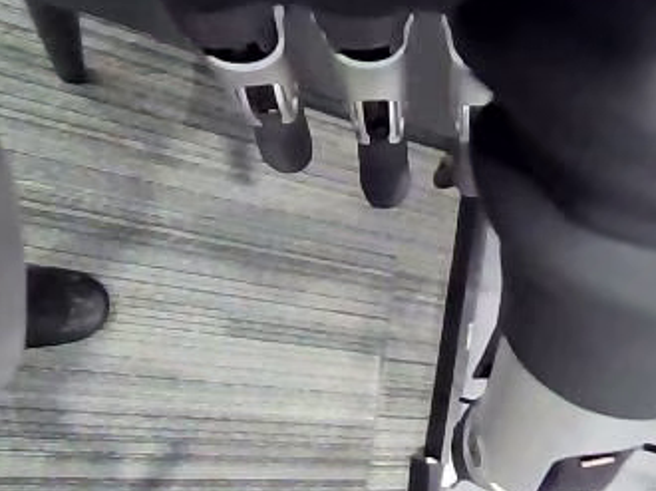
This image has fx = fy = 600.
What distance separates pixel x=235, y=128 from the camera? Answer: 64 cm.
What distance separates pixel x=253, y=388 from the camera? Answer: 63 cm.
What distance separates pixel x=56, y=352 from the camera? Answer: 58 cm.
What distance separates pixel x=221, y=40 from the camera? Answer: 14 cm.
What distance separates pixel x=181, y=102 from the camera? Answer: 62 cm.
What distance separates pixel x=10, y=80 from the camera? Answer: 57 cm.
